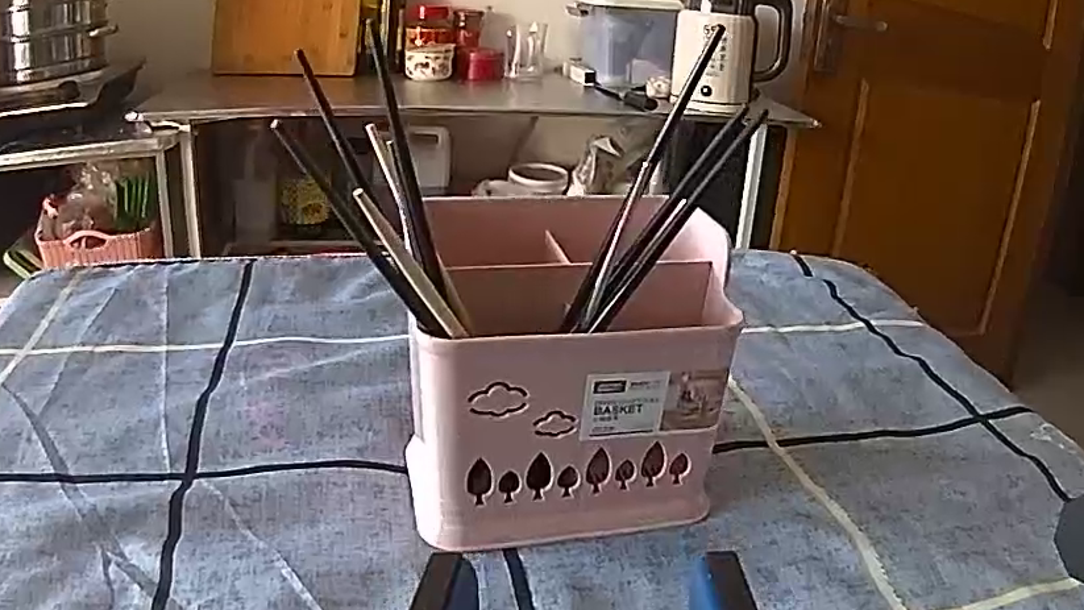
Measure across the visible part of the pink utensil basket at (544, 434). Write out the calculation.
Real size ≈ 17.0 cm
Edges: (574, 199), (574, 536)
Size in the image = 536 - 199 = 337 px
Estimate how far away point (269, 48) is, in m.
1.475
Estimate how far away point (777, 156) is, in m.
1.576
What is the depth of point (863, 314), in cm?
66.2
